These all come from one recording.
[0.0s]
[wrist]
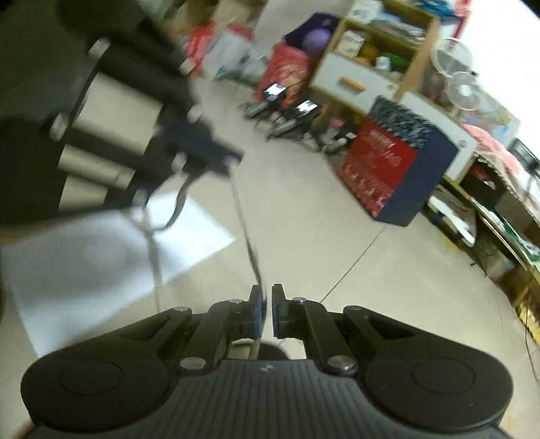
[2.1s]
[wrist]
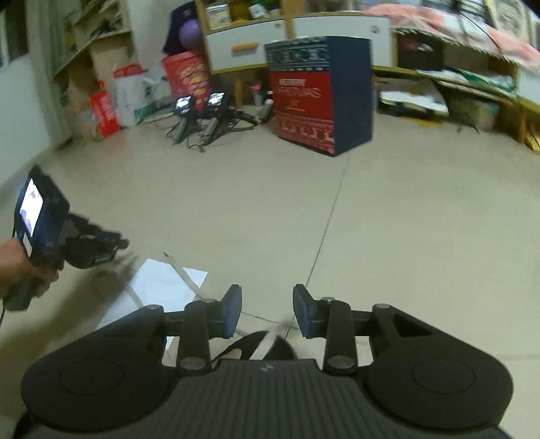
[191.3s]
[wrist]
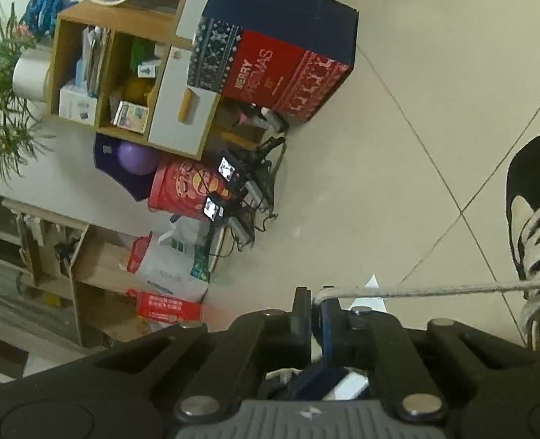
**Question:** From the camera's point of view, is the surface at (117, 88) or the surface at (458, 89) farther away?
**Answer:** surface at (117, 88)

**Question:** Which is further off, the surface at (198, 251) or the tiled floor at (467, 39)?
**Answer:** surface at (198, 251)

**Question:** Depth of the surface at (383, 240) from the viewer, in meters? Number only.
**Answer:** 0.426

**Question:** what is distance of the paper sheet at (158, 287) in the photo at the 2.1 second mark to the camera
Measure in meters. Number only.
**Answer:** 0.351

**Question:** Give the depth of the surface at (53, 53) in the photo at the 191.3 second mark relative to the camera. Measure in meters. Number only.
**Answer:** 1.008

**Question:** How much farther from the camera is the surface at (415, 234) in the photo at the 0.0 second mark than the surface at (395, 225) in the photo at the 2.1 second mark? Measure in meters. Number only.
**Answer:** 0.306

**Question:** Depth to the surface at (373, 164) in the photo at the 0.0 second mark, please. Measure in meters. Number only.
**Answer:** 0.613

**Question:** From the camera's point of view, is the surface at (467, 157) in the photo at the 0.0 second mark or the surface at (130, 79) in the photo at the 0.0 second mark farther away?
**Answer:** surface at (467, 157) in the photo at the 0.0 second mark

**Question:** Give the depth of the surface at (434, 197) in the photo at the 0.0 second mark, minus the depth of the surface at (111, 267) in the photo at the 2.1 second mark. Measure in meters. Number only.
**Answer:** 0.472

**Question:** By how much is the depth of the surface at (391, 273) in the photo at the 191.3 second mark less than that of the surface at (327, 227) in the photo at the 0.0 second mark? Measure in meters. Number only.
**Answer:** 0.102

